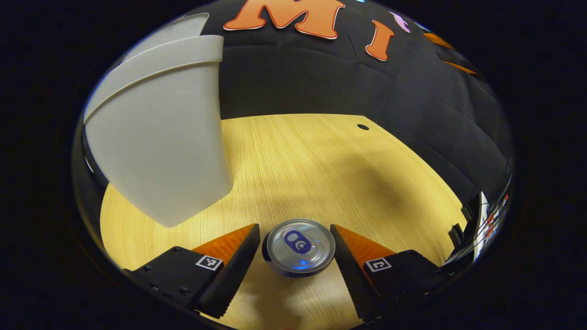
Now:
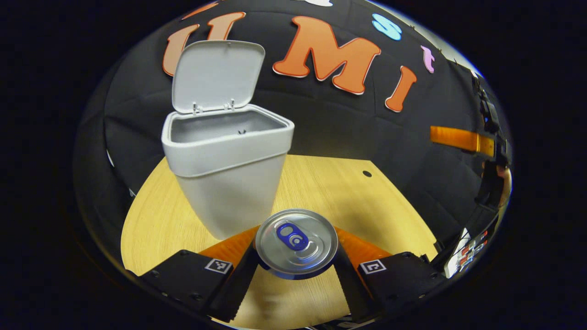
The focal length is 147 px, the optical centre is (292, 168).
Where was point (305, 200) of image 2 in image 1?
[283, 159]
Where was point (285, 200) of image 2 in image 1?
[256, 162]
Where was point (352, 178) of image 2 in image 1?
[346, 131]
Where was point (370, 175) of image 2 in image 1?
[367, 128]
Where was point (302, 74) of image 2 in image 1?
[258, 25]
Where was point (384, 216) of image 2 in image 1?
[396, 173]
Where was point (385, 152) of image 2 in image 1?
[379, 106]
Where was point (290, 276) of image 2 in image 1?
on the gripper
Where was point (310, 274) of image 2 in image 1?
on the gripper
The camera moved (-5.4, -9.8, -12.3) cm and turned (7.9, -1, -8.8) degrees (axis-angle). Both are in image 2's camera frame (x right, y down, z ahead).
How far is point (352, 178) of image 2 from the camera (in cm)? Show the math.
In image 1: (346, 131)
Lens distortion: too large to triangulate
Estimated depth ≈ 64.0 cm
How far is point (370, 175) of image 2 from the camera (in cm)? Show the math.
In image 1: (367, 128)
Lens distortion: too large to triangulate
Estimated depth ≈ 69.2 cm
